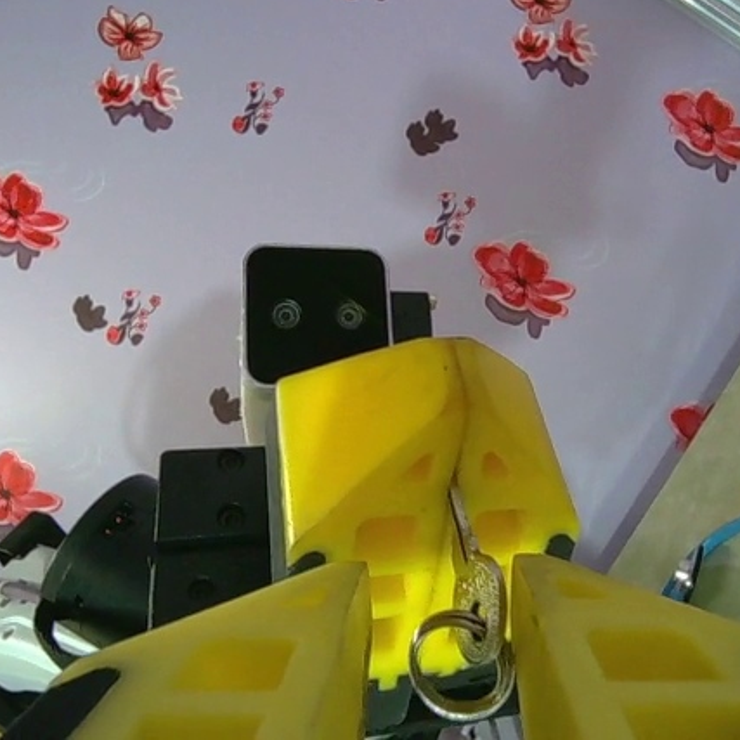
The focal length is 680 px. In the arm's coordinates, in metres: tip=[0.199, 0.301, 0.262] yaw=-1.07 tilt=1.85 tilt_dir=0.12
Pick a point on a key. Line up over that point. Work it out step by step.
Key: at (470, 588)
Going straight down, the gripper lands at: (473, 613)
Error right in the picture ≈ 0.001 m
Error up in the picture ≈ 0.006 m
Picture right, in the arm's axes = (cos(yaw), sin(yaw)) = (cos(-1.07), sin(-1.07)) = (0.480, -0.877)
Picture up, in the arm's axes = (-sin(yaw), cos(yaw)) = (0.877, 0.480)
Move = error right × picture right + error up × picture up = 0.001 × (0.480, -0.877) + 0.006 × (0.877, 0.480) = (0.006, 0.002) m
Goal = tip + move = (0.199, 0.301) + (0.006, 0.002) = (0.205, 0.303) m
Distance to move = √(0.006² + 0.002²) = 0.006 m
Already lined up (within 0.02 m)? 0.006 < 0.02, so yes
